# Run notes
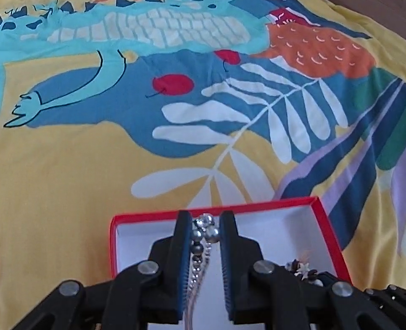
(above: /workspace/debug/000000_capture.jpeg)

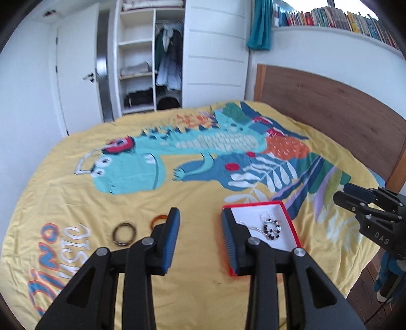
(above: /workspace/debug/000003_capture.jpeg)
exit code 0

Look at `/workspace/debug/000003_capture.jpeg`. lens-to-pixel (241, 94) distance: 163.1 cm.
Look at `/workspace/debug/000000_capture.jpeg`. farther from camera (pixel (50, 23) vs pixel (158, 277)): Pixel (50, 23).
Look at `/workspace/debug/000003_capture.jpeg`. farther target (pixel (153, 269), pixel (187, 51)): Pixel (187, 51).
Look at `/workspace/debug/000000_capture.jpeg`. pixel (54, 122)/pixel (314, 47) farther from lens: Pixel (314, 47).
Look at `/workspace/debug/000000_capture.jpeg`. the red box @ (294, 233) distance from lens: 26.1 cm.
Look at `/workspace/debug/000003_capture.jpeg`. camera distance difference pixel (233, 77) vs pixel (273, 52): 42.8 cm.
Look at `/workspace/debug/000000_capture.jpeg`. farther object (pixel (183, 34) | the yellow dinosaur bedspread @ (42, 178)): Pixel (183, 34).
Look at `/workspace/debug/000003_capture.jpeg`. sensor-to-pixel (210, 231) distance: 41.3 cm.
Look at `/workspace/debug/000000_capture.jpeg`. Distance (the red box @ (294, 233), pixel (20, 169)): 31.3 cm.
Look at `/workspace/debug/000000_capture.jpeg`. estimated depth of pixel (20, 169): 24.1 cm.
